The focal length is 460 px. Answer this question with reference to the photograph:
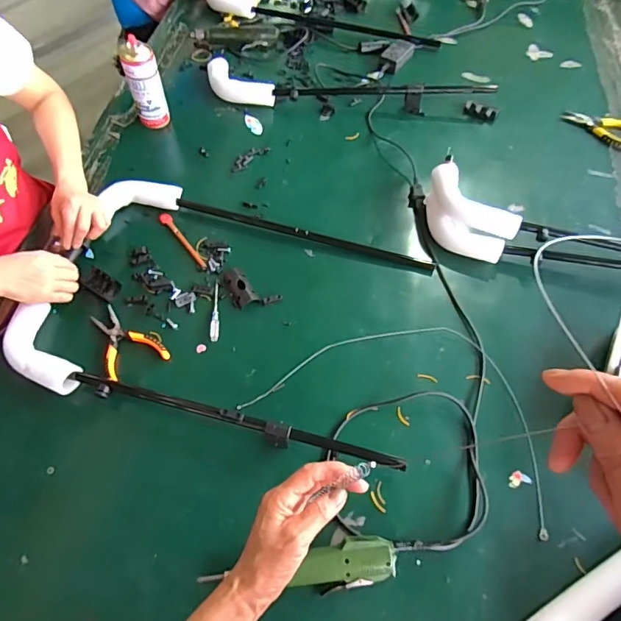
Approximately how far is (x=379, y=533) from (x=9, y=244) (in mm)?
818

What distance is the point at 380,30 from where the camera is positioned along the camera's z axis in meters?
1.284

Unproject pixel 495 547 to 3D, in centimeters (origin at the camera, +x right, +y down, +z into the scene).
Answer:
(25.5, 32.7, 63.2)

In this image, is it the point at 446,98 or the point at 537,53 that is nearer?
the point at 446,98

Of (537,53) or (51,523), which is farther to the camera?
(537,53)

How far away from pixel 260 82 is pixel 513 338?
32.44 inches

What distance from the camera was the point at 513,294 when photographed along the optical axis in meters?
0.870

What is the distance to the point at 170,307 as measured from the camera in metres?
0.815

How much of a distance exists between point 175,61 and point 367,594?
124.6cm

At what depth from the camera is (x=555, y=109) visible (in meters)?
1.129

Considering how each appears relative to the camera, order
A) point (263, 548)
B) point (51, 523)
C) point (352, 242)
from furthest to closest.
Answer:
1. point (352, 242)
2. point (51, 523)
3. point (263, 548)

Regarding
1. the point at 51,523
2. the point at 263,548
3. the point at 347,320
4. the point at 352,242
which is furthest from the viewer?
the point at 352,242

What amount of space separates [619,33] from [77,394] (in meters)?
1.635

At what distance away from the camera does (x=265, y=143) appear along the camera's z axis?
1042 mm

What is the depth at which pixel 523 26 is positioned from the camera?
131.4 cm

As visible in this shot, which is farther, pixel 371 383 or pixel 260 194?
pixel 260 194

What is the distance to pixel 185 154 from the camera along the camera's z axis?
1.025 m

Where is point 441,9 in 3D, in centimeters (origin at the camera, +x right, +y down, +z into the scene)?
(41.4, -95.0, 144.6)

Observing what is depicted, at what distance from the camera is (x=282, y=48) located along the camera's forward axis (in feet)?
3.967

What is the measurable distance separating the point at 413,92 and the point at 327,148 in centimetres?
25.2

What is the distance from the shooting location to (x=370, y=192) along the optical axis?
971 mm

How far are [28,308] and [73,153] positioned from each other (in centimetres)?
33.3

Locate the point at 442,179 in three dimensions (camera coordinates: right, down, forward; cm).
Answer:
(25.3, -25.0, 87.7)
